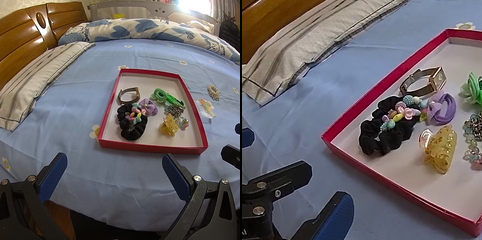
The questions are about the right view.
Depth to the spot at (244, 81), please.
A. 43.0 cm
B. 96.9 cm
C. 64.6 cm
C. 64.6 cm

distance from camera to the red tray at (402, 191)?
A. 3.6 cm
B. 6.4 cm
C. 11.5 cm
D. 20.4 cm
D. 20.4 cm

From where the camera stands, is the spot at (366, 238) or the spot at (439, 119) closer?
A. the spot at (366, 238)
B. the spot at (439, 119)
A. the spot at (366, 238)

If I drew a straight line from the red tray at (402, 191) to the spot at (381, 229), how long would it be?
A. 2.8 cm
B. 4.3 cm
B. 4.3 cm

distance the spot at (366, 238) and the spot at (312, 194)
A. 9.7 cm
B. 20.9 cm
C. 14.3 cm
A. 9.7 cm

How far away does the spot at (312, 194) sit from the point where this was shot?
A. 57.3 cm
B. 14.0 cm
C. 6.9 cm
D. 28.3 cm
D. 28.3 cm

